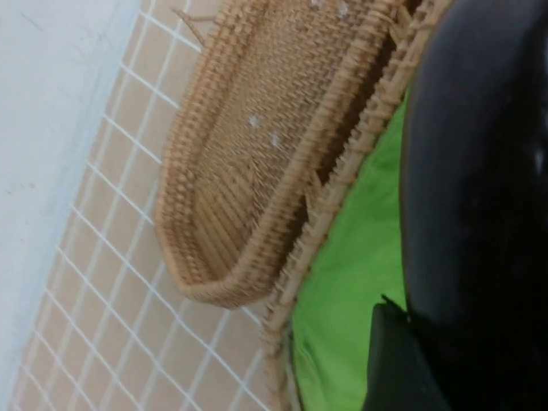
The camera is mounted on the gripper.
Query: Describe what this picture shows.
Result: A close, tilted view shows woven baskets on a tan tiled surface, with bright green material inside one of them and a large, glossy dark object close to the camera on the right.
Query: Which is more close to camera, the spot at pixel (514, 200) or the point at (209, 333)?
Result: the spot at pixel (514, 200)
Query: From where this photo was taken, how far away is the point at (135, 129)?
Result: 19.1 inches
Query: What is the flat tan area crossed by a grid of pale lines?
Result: It is a tiled surface.
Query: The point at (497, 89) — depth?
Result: 3.3 inches
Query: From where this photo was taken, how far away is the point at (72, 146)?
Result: 19.3 inches
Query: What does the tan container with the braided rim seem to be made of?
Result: It seems to be made of woven wicker or a similar plant fiber.
